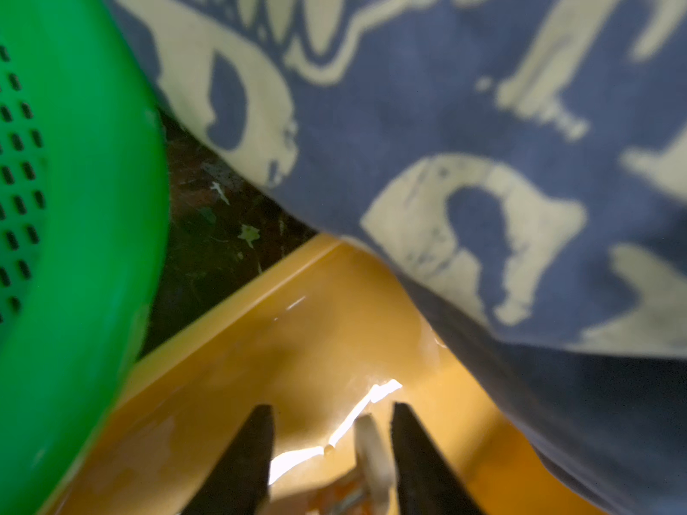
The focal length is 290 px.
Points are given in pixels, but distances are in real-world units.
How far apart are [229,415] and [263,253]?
0.068m

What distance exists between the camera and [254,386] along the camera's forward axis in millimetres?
128

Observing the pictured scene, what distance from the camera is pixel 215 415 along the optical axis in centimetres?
12.2

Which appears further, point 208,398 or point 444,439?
point 444,439

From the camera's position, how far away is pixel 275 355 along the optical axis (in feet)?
0.433

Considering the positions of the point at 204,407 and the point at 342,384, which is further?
the point at 342,384

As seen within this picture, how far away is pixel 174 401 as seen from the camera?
0.383 feet

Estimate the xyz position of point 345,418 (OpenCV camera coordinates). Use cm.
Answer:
(0.1, 7.3, 14.0)

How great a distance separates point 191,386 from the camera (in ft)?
0.392

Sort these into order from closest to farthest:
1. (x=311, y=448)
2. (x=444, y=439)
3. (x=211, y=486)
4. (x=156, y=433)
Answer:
(x=211, y=486) → (x=156, y=433) → (x=311, y=448) → (x=444, y=439)

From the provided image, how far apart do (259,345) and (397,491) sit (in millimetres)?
75

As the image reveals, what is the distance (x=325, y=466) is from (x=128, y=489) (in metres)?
0.080

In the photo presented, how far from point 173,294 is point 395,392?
0.380 feet

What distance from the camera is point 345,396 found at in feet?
0.464

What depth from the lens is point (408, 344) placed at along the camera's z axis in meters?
0.155

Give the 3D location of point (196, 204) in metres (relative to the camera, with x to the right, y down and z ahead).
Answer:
(-0.067, -0.023, 0.129)

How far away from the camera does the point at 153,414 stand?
11.4 cm

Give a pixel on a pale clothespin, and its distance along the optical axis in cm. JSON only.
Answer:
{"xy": [370, 450], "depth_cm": 8.8}
